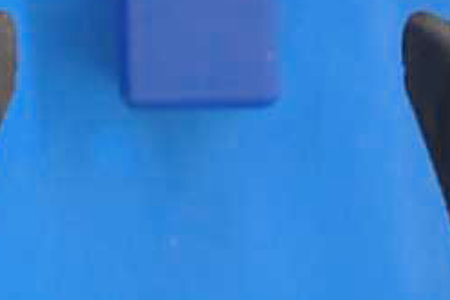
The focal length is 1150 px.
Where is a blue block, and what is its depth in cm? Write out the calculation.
Pixel: (201, 31)
Edges: (123, 28), (277, 28)
Size in pixels = 277 - 123 = 154 px
Actual size ≈ 3.9 cm
Depth = focal length × actual size / size in pixels = 1150 × 3.9 / 154 = 29.1 cm
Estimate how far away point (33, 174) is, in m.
0.33
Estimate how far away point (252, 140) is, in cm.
33.4
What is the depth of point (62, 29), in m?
0.33
